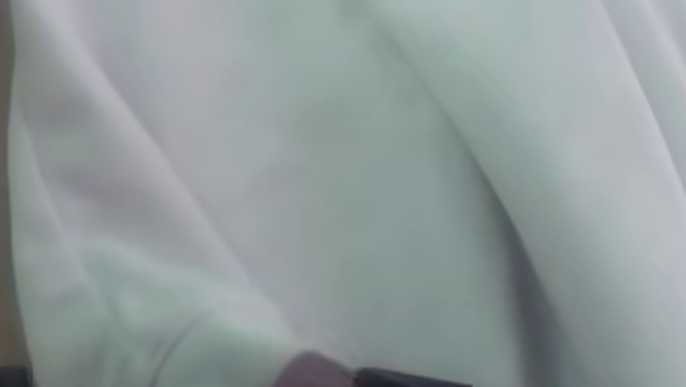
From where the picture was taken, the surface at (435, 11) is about 0.156 metres away.
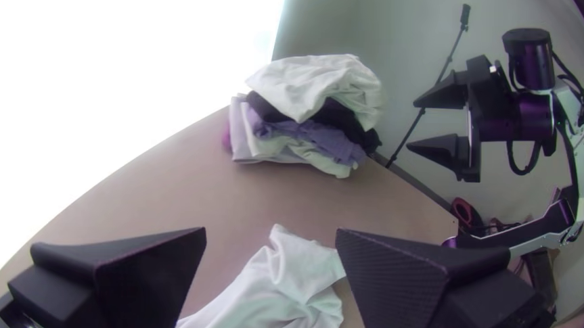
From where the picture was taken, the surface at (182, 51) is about 0.572 metres away.
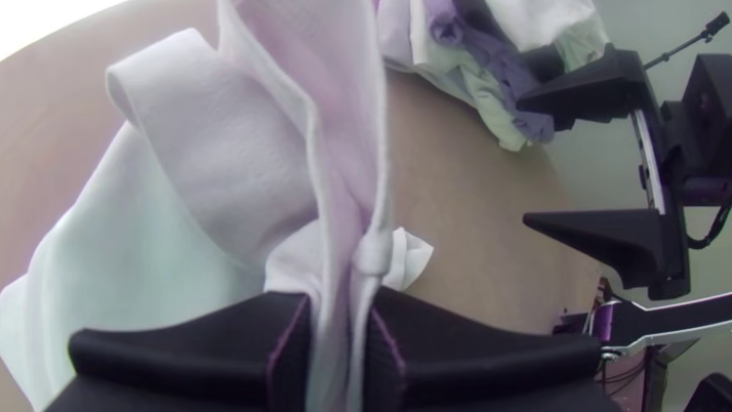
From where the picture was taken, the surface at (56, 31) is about 0.199 metres away.
